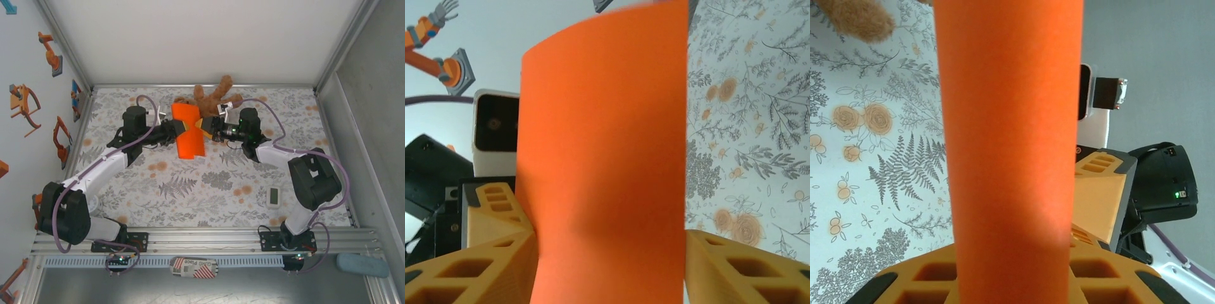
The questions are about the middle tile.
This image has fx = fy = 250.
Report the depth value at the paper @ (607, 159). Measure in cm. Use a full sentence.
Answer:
Measured from the camera, the paper @ (607, 159) is 8.7cm away.
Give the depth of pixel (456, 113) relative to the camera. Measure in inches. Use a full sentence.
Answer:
The distance from the camera to pixel (456, 113) is 23.4in.
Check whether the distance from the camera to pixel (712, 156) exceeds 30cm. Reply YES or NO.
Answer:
YES
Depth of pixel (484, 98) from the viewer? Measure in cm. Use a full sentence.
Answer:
The depth of pixel (484, 98) is 16.7cm.
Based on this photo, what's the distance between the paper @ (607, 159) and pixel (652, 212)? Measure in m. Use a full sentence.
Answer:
A straight line from the paper @ (607, 159) to pixel (652, 212) would be 0.023m long.
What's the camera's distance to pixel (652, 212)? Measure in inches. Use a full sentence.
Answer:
The camera sees pixel (652, 212) at a depth of 3.3in.
